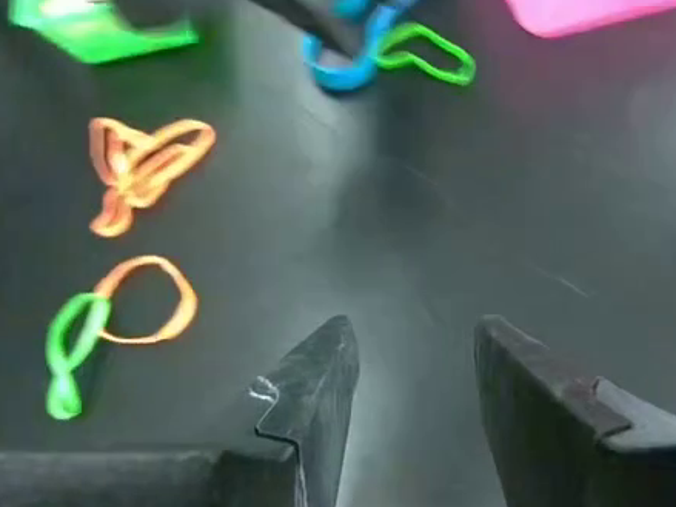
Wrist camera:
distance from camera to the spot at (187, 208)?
33.7 cm
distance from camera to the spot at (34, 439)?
29.8 cm
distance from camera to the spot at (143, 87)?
38.4 cm
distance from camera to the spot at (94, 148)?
37.0 cm
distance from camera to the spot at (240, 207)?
33.1 cm
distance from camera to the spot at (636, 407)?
6.3 cm
